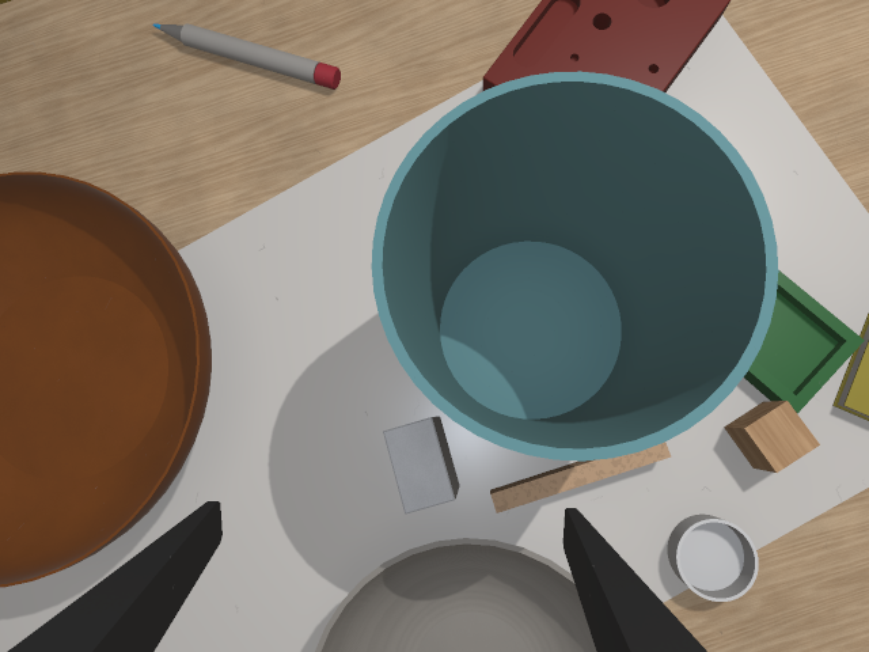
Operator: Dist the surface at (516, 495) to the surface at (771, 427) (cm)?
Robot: 14.6 cm
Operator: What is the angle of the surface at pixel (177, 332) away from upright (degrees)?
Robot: 63 degrees
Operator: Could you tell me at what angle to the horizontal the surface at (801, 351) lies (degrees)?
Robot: 0 degrees
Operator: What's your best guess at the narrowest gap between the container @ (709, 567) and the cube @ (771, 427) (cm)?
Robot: 3.5 cm
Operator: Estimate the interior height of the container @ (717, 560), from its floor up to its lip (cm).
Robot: 1.3 cm
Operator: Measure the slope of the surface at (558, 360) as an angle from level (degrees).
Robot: 0 degrees
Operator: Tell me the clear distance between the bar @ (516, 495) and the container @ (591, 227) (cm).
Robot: 2.4 cm
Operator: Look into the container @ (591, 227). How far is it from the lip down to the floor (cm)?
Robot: 17.0 cm
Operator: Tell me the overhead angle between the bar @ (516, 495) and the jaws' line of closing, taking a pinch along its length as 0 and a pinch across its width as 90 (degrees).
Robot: 19 degrees
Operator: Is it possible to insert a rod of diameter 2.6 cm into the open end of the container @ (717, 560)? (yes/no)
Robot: yes
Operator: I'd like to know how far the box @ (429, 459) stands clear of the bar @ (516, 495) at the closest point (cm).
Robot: 1.9 cm
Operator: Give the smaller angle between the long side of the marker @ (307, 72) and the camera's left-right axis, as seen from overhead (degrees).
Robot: 20 degrees
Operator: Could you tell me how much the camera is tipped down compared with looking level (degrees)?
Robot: 80 degrees
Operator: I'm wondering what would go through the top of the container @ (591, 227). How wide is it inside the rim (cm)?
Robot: 12.9 cm
